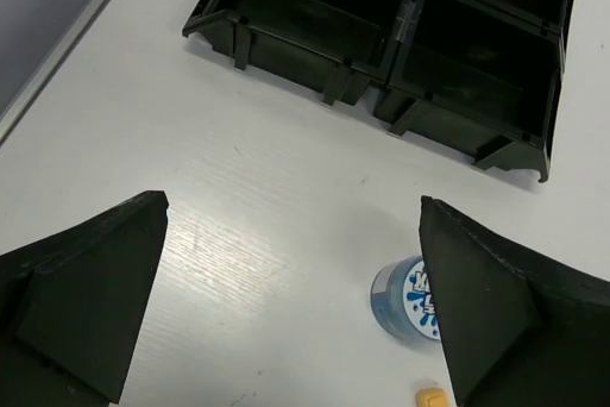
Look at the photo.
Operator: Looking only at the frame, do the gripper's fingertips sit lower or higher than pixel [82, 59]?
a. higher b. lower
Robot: b.
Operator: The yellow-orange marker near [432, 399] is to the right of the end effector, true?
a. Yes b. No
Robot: a.
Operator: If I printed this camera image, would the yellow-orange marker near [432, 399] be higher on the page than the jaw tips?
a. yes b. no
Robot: b.
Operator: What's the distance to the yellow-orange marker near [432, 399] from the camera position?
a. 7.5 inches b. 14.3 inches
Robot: b.
